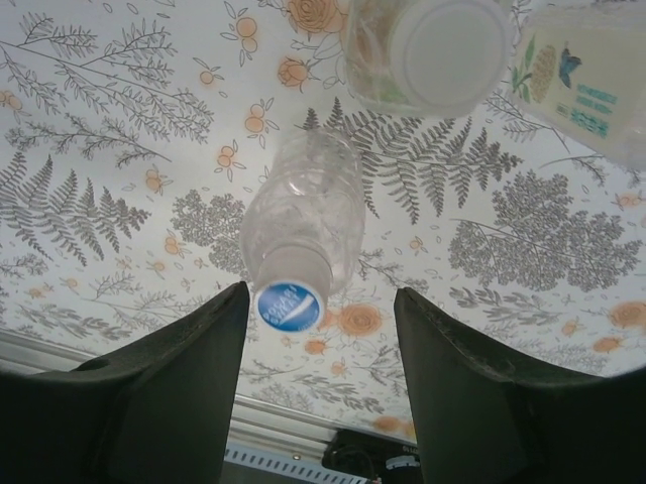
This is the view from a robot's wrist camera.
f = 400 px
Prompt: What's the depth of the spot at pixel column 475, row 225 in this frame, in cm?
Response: about 31.3 cm

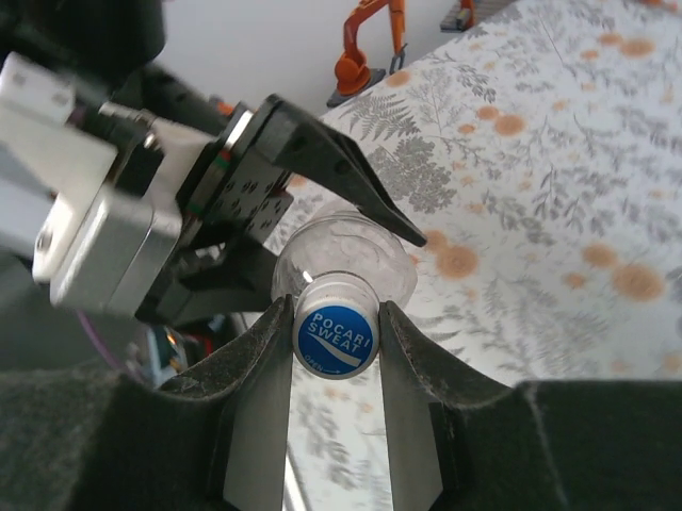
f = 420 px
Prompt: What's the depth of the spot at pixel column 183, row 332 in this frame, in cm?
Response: about 51.5 cm

